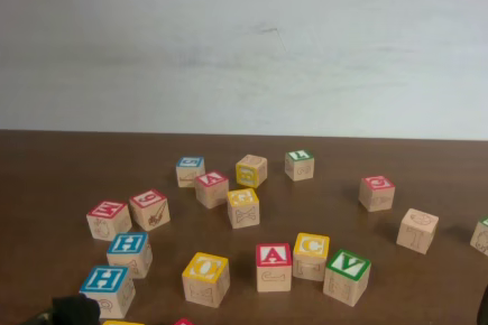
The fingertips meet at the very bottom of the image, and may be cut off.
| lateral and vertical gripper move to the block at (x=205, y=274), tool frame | left: 58 mm / down: 126 mm |
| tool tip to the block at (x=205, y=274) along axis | 165 mm |
